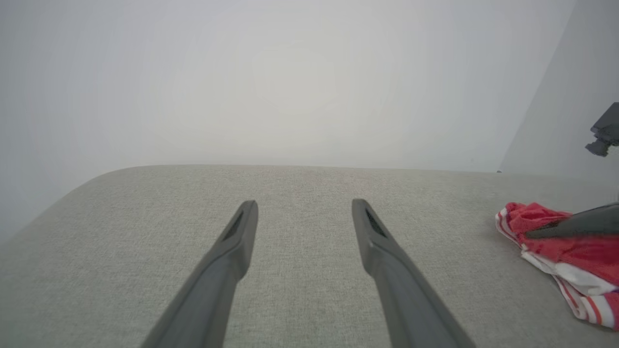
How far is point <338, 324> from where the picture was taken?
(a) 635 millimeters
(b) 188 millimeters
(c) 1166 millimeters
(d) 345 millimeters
b
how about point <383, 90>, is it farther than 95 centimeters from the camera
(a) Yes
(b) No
b
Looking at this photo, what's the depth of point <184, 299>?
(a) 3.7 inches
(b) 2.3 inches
b
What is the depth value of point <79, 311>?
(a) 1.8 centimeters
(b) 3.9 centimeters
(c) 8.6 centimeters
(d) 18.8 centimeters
d
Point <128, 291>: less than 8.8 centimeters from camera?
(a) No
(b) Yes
a
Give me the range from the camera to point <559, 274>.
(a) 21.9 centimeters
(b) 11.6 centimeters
a
